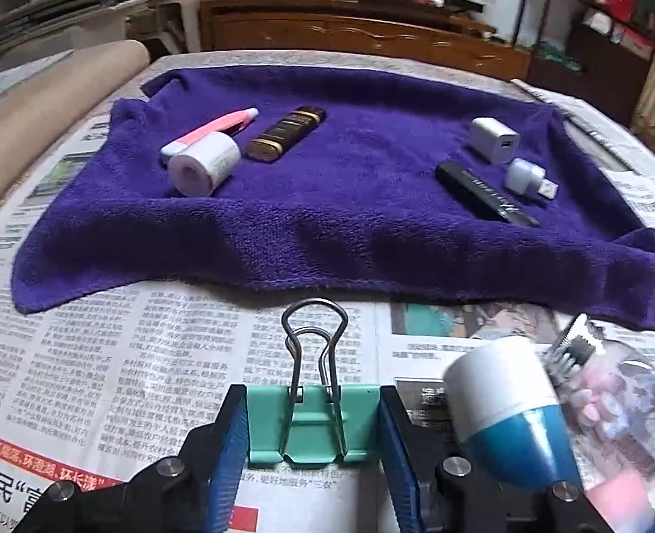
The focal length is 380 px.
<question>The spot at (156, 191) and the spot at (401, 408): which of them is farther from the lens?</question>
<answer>the spot at (156, 191)</answer>
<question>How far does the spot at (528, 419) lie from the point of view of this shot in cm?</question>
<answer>8.9 cm</answer>
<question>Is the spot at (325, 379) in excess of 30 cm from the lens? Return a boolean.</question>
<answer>false</answer>
